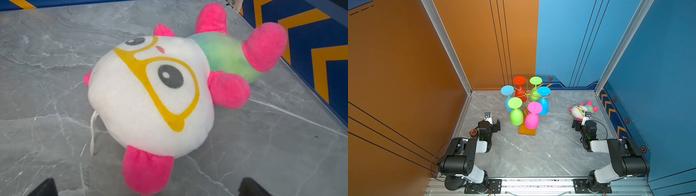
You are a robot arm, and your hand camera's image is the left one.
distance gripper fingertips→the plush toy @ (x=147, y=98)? 56 millimetres
